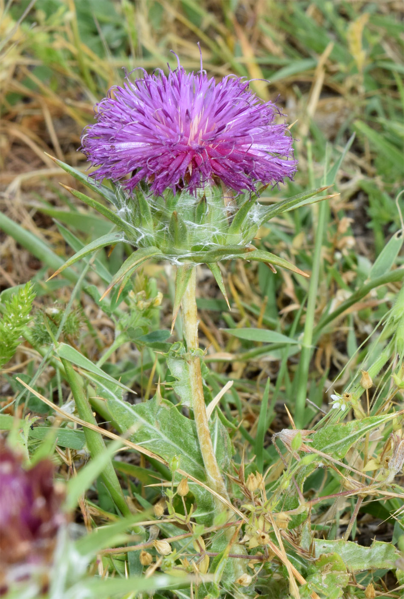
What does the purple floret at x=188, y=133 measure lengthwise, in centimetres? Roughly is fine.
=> approximately 4 cm
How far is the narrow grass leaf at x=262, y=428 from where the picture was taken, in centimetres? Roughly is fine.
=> approximately 20 cm
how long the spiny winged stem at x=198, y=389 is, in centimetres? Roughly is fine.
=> approximately 5 cm
